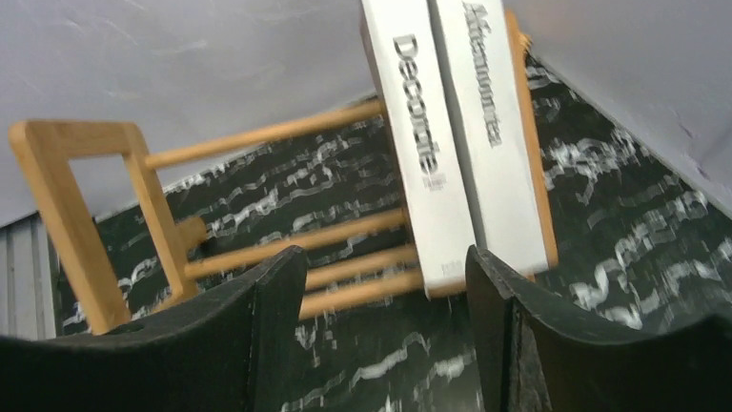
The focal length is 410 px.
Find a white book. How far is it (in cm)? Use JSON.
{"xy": [396, 30], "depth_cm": 26.1}
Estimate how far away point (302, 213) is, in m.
0.511
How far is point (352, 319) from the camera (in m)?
0.432
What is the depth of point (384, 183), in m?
0.524
